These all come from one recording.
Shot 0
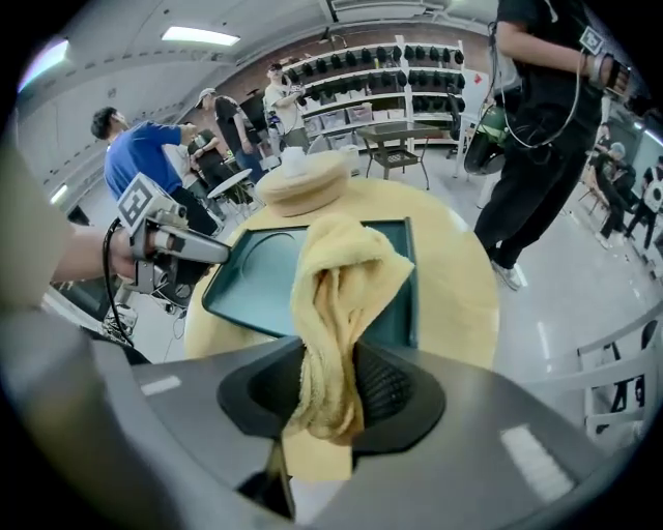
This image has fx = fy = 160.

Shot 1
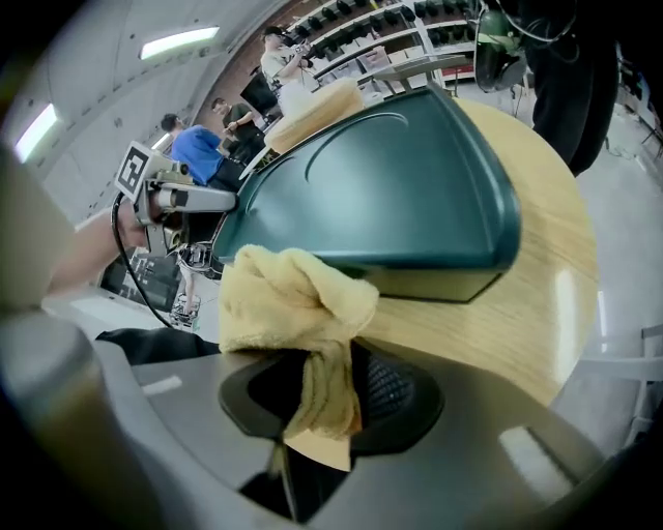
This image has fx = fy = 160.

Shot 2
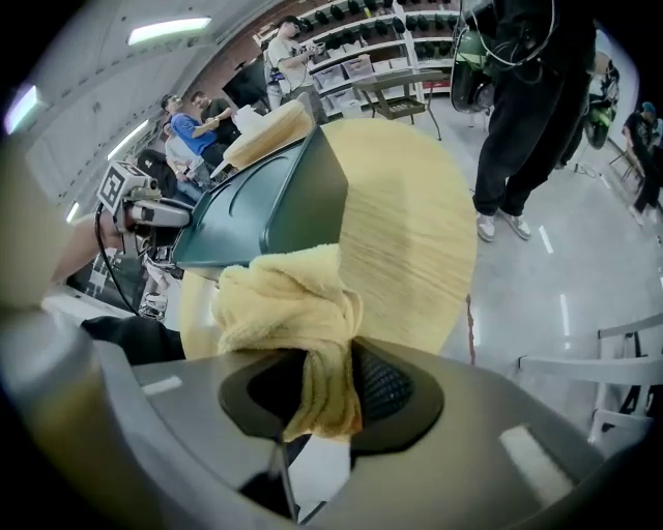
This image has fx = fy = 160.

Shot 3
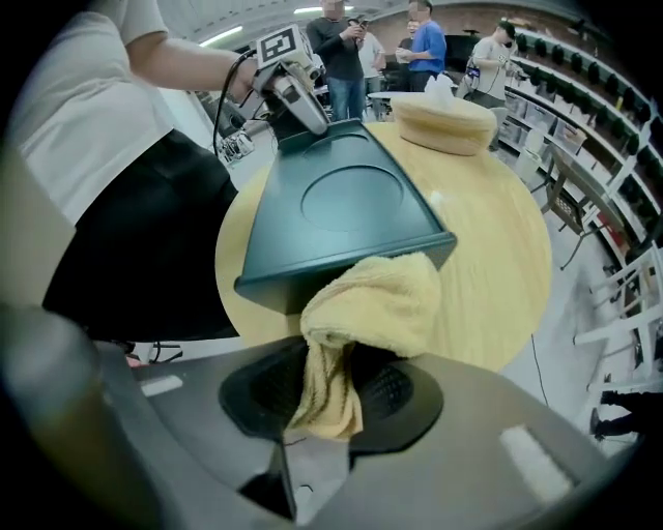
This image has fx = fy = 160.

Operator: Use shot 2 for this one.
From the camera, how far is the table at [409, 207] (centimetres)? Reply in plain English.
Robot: I'd estimate 15 cm.
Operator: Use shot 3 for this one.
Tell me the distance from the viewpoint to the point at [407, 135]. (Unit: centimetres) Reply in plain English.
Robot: Somewhere near 31 cm.
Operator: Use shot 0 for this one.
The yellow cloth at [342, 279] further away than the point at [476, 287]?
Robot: No
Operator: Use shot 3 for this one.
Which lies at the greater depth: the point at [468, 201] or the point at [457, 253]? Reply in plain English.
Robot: the point at [468, 201]
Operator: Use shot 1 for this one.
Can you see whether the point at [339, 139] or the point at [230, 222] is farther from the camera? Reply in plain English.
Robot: The point at [230, 222] is more distant.
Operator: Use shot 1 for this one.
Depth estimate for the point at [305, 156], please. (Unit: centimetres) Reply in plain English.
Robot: Close to 14 cm.
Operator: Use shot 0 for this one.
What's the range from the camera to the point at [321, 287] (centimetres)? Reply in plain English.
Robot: Roughly 10 cm.
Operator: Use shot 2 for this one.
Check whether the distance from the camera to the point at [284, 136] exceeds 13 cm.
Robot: Yes
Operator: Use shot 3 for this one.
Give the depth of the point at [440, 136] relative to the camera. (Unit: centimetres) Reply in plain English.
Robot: It's about 24 cm away.
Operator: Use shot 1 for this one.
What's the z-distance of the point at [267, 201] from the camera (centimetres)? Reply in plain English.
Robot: The point at [267, 201] sits about 15 cm away.
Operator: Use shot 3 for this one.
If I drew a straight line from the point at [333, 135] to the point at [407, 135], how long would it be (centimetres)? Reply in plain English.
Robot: Around 25 cm.
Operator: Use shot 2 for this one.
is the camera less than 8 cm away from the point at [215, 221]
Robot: No
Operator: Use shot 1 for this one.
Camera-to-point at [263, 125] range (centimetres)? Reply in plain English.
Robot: The depth is 278 cm.
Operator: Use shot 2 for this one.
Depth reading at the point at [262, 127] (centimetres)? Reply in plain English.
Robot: The camera is 25 cm from the point at [262, 127].
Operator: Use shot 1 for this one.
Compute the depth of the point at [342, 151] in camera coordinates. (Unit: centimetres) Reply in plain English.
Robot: That's 12 cm.
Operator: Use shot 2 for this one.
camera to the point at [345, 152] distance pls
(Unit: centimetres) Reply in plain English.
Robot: 24 cm.
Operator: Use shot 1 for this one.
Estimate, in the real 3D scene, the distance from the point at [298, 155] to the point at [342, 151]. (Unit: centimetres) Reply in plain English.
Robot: Around 6 cm.
